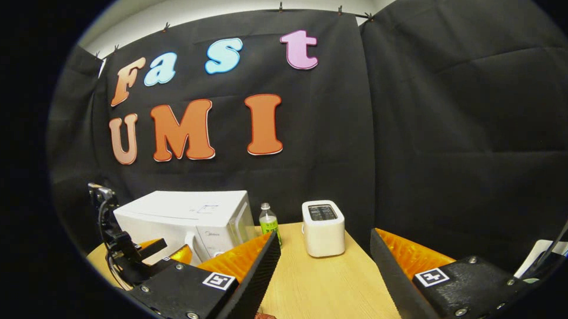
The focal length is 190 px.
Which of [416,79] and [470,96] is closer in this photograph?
[470,96]

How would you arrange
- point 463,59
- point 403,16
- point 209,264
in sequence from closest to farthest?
point 209,264 → point 463,59 → point 403,16

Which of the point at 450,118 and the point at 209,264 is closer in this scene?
the point at 209,264

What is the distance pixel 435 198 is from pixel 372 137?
49.4 cm

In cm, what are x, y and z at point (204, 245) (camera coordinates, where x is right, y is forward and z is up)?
(-20.1, 38.3, -23.2)

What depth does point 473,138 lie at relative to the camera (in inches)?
15.06

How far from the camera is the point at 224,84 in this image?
830 mm

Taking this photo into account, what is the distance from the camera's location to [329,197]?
92.7 cm

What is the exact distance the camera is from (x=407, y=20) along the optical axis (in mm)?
539

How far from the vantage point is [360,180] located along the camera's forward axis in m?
0.919

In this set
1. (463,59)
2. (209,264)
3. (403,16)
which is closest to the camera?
(209,264)

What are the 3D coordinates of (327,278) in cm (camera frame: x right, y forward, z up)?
(9.8, 41.8, -38.3)

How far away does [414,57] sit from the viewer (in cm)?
58.8

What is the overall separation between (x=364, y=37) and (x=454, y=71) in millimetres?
752

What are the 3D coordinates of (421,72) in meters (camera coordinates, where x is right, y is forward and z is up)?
(0.579, 0.571, 0.435)

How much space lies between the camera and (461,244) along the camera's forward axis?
15.21 inches

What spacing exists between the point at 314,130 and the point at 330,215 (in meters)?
0.501

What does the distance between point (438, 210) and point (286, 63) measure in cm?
105.3

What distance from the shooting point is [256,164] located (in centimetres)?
90.0

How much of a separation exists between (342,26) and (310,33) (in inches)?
9.64

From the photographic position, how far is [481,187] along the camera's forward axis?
350mm

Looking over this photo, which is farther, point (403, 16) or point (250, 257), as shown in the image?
point (403, 16)

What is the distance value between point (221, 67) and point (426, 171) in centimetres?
110.5
